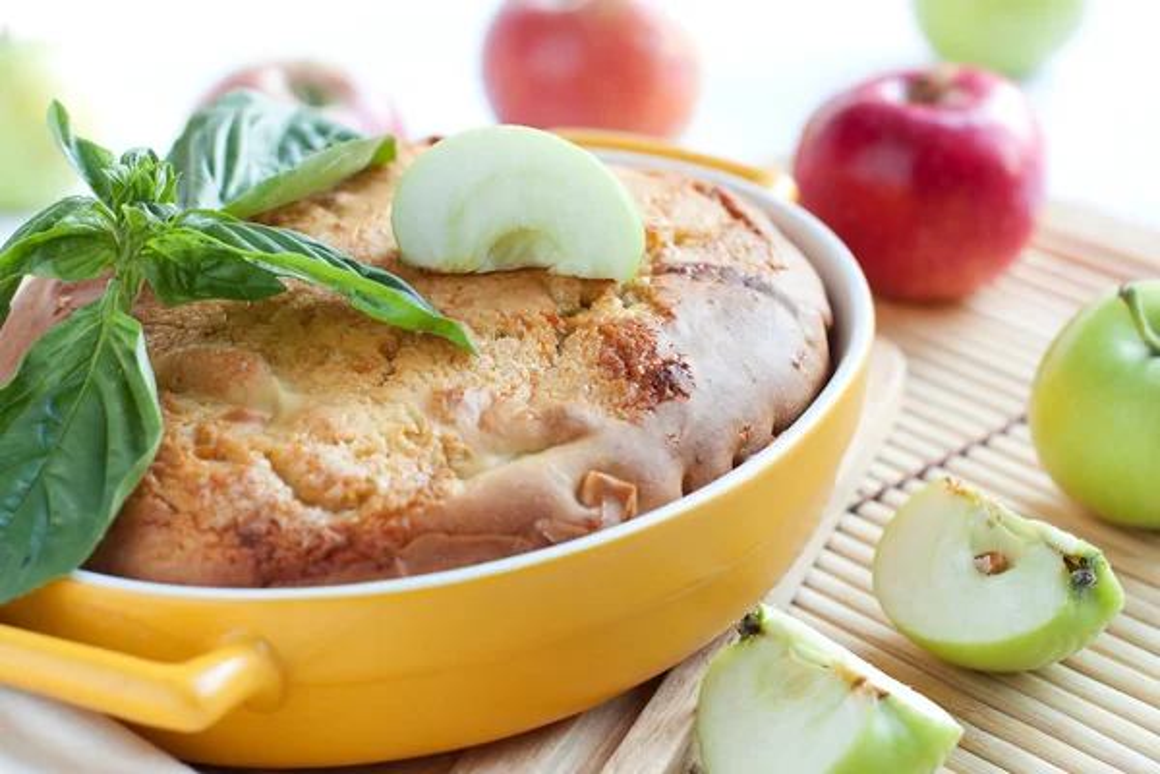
A gripper closing on the red apple at x=927, y=178 needs an opening of about 7.6 centimetres.
The width across the green apple slice at x=990, y=583 works out to 3.8 centimetres.
From the camera's viewpoint, the farther of the baking dish handle at x=681, y=153 and the basil leaf at x=316, y=269 is the baking dish handle.
The longest measurement of the green apple slice at x=990, y=583 is around 5.8 centimetres.
Measured along its longest side, the halved green apple at x=515, y=208 is about 5.9 centimetres.
Of the green apple slice at x=990, y=583 and the red apple at x=927, y=178, the lower depth value goes to the green apple slice.
In the real world, the longest dimension of the basil leaf at x=316, y=269 is about 7.3 centimetres.
The halved green apple at x=515, y=208 has a depth from the camera of 49.1 centimetres.
